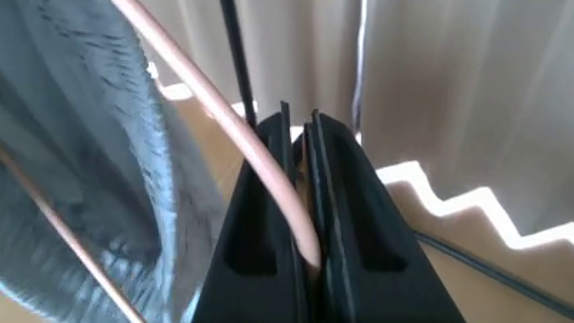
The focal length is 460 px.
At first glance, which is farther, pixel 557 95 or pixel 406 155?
pixel 406 155

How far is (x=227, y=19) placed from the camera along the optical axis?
0.86 m

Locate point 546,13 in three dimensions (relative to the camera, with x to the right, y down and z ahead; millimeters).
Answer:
(333, -190, 603)

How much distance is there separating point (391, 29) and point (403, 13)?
0.04m

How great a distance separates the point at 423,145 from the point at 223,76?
0.48 m

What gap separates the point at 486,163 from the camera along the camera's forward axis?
898 mm

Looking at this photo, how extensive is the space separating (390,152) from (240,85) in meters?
0.36

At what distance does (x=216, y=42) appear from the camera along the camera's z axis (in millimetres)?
994

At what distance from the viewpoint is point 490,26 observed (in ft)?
2.13

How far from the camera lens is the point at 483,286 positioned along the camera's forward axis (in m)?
0.96

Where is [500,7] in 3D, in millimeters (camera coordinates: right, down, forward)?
(284, -204, 623)

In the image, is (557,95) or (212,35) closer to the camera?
(557,95)

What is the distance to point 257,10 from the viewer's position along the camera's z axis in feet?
2.81

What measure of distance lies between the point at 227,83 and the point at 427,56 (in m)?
0.53

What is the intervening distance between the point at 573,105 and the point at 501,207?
339 millimetres

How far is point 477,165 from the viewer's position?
91.5 centimetres

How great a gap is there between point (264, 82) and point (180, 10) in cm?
23.2

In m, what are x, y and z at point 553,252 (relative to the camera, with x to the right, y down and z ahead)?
(0.546, 0.185, 0.977)

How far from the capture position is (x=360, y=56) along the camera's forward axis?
80.2 cm

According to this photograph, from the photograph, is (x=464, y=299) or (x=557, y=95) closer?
(x=557, y=95)

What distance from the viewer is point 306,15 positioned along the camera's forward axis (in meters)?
0.78
